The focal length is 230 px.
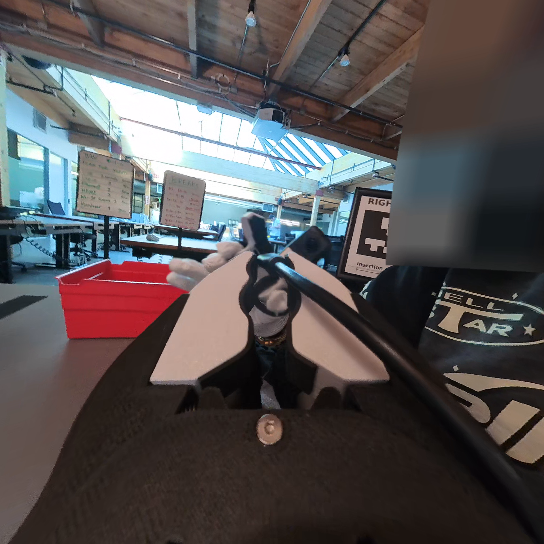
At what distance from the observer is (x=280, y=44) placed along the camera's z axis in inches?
120.24

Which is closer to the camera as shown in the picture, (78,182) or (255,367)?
(255,367)

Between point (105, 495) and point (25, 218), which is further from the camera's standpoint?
point (25, 218)

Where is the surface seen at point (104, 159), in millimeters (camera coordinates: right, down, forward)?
(-910, -612, 1237)

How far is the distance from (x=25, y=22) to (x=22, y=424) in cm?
524.3

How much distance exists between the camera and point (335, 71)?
3385mm

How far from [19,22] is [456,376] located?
5465 millimetres

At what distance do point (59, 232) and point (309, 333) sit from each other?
3798 millimetres

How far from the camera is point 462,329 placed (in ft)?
0.942

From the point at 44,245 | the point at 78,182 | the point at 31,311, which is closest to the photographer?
the point at 31,311

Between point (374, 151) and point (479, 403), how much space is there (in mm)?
5444

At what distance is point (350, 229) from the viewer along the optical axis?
2.378ft

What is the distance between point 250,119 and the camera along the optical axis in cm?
393.4

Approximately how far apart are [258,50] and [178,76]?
4.226ft

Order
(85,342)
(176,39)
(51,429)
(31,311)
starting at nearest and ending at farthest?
(51,429) → (85,342) → (31,311) → (176,39)

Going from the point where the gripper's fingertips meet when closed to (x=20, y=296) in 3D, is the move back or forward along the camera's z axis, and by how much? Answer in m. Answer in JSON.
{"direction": "forward", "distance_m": 0.363}

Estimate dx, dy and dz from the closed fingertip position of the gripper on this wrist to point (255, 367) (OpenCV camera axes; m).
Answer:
(-0.023, 0.149, 0.190)

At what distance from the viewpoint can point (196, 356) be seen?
69 millimetres

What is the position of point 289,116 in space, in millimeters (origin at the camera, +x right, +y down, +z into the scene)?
(320, -2816, 4120)

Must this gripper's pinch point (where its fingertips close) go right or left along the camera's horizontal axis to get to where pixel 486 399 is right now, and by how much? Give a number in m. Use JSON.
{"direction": "right", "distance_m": 0.235}

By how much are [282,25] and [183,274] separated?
3961 mm

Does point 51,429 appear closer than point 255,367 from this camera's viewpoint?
Yes

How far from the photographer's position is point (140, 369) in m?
0.066

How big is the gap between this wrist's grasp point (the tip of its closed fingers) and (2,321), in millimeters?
535

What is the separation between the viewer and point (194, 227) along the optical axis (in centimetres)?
150.4

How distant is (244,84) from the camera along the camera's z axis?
3777mm

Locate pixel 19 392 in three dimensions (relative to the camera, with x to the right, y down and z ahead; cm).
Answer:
(-27.4, 13.2, 24.9)
